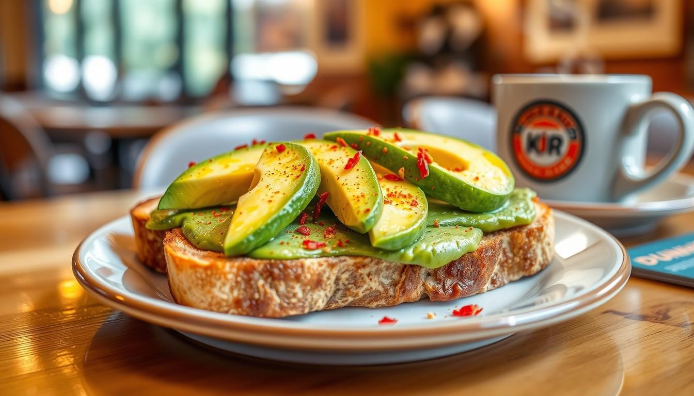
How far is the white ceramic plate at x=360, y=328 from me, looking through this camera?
The camera's distance to the white ceramic plate at x=360, y=328 comes out to 0.329 m.

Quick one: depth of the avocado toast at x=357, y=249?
From the lens, the avocado toast at x=357, y=249 is about 0.393 m away.

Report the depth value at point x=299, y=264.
The image puts point x=299, y=264 at a depth of 0.386 m.

